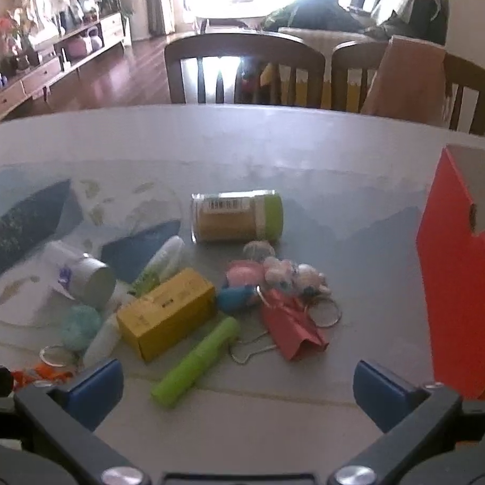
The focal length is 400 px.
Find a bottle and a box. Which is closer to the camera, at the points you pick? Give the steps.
Bottle: at (229, 217), depth ~ 33.2 cm
Box: at (155, 322), depth ~ 26.3 cm
Comparison: 26.3 < 33.2
Answer: box
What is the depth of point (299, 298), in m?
0.302
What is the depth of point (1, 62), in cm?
237.7
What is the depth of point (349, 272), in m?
0.329
